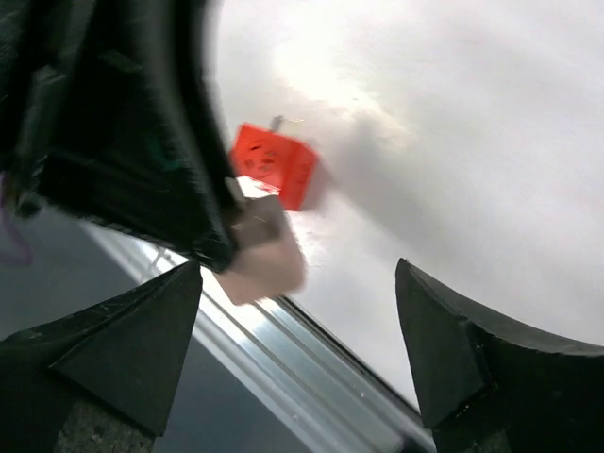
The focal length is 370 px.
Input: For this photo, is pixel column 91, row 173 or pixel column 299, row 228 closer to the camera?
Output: pixel column 91, row 173
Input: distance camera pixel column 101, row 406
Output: 3.1 inches
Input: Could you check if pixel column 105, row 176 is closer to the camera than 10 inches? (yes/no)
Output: yes
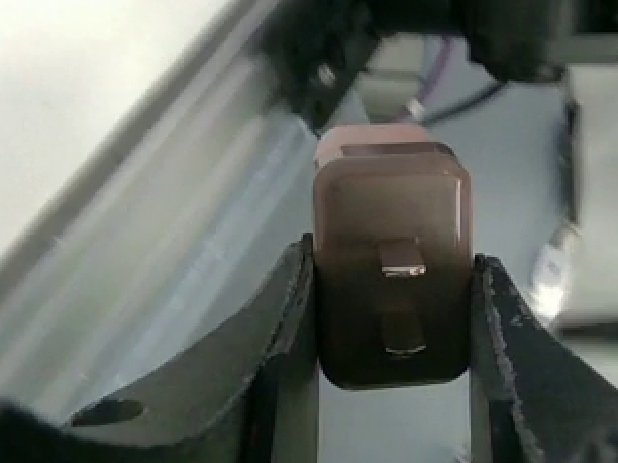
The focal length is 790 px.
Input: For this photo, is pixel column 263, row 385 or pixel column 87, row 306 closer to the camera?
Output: pixel column 263, row 385
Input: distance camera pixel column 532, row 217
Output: 32.2 inches
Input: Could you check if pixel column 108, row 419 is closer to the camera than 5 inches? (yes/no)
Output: yes
